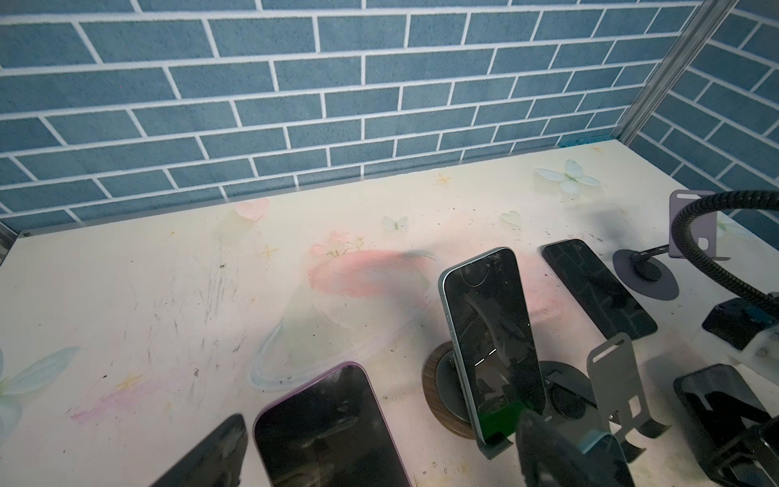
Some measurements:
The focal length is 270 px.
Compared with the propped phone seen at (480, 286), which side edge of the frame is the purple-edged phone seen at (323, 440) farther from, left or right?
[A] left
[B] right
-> B
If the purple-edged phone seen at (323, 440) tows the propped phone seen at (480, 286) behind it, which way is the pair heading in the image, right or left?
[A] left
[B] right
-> A
